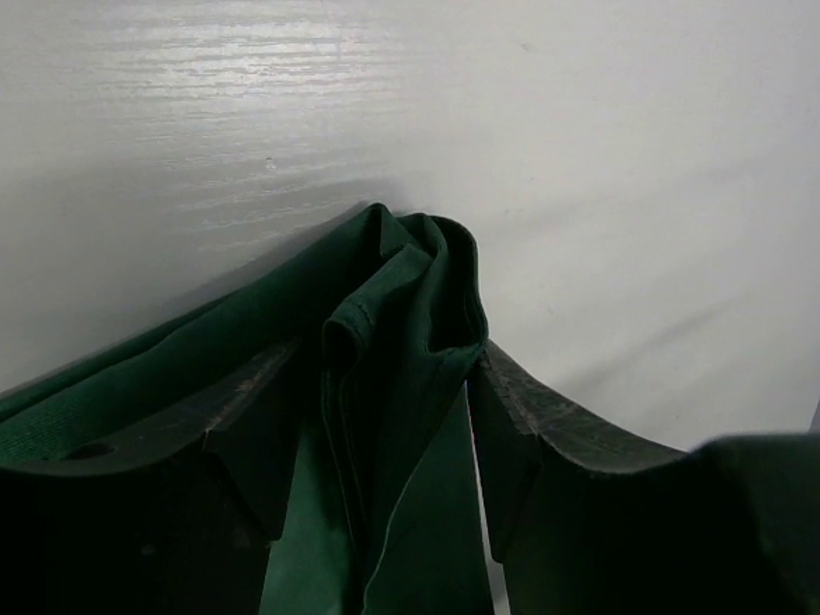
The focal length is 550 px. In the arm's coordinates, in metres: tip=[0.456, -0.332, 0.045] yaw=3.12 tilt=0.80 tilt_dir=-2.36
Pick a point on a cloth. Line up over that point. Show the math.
Cloth: pixel (411, 308)
Going straight down, the gripper lands at: (386, 346)
Error right in the image ≈ 0.004 m
Error up in the image ≈ 0.013 m
Image right, in the arm's axes = (cos(yaw), sin(yaw)) = (cos(3.12), sin(3.12)) = (-1.000, 0.022)
Image up, in the arm's axes = (-sin(yaw), cos(yaw)) = (-0.022, -1.000)
Move = error right × image right + error up × image up = 0.004 × (-1.000, 0.022) + 0.013 × (-0.022, -1.000) = (-0.004, -0.013) m
Target = tip + move = (0.456, -0.332) + (-0.004, -0.013) = (0.452, -0.345) m
Length of the move = √((-0.004)² + (-0.013)²) = 0.014 m
Lined up before moving (within 0.02 m)? 0.014 < 0.02, so yes
